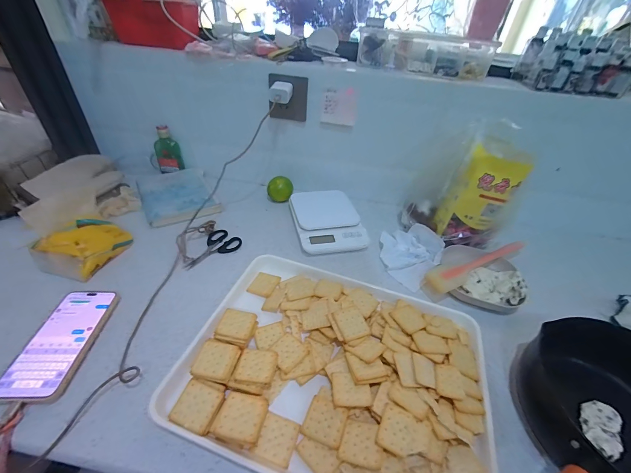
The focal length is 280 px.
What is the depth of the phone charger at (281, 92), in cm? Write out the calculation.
Edge pixels: (269, 92), (292, 92)
Physical size ≈ 5.0 cm
Size in pixels = 292 − 269 = 23 px
Depth = focal length × physical size / size in pixels = 280 × 5.0 / 23 = 60.9 cm
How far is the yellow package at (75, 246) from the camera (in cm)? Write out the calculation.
Edge pixels: (42, 271), (126, 230)
Physical size ≈ 16.3 cm
Size in pixels = √((126 − 42)² + (271 − 230)²) = 93 px
Depth = focal length × physical size / size in pixels = 280 × 16.3 / 93 = 49.1 cm
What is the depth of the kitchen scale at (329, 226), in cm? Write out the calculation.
Edge pixels: (294, 227), (364, 227)
Physical size ≈ 15.6 cm
Size in pixels = 364 − 294 = 70 px
Depth = focal length × physical size / size in pixels = 280 × 15.6 / 70 = 62.4 cm
